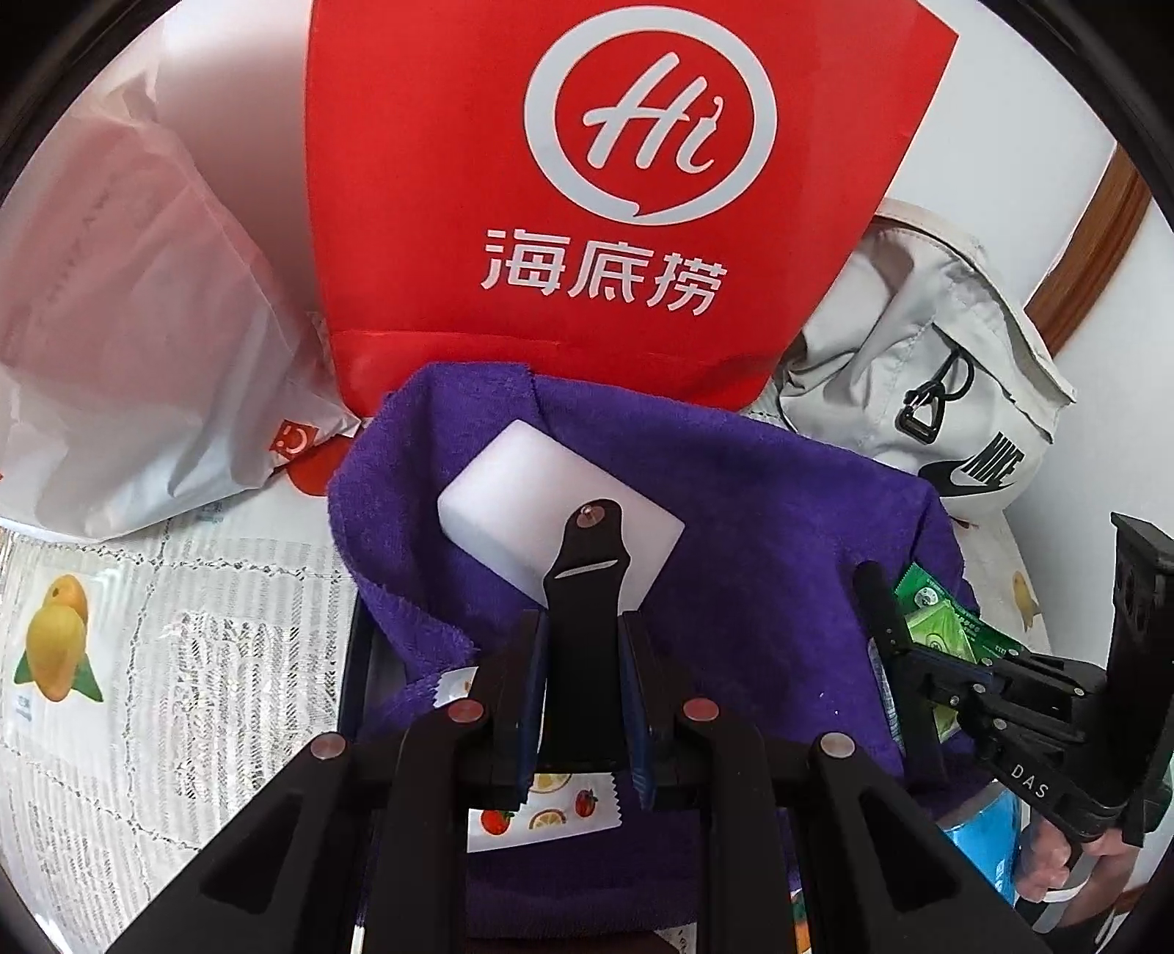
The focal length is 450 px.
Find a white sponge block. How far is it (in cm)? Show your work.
Pixel: (507, 508)
Endpoints: (516, 587), (595, 465)
Span in the image = √((595 − 516)² + (587 − 465)²) = 145 px
Real span ≈ 5.3 cm
Depth = focal length × real span / span in the image = 450 × 5.3 / 145 = 16.4 cm
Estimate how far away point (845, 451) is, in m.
0.230
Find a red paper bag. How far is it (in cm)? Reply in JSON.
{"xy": [633, 197], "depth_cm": 12.8}
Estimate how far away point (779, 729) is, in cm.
16.8
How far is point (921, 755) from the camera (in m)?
0.147
